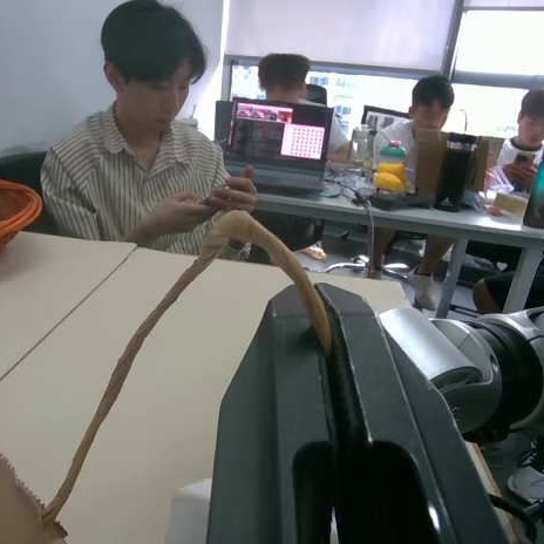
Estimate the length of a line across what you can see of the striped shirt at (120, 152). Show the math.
Real size ≈ 22.9 cm
Endpoints: (101, 111), (149, 212)
Size in the image = √((149 - 101)² + (212 - 111)²) = 112 px
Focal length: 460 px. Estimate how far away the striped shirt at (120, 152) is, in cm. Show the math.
Depth = focal length · real size / size in the image = 460 · 22.9 / 112 = 94.1 cm
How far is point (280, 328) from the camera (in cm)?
7.4
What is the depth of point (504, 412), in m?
0.259
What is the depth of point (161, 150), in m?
0.976
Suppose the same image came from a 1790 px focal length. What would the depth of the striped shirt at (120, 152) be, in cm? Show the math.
Depth = focal length · real size / size in the image = 1790 · 22.9 / 112 = 366.0 cm
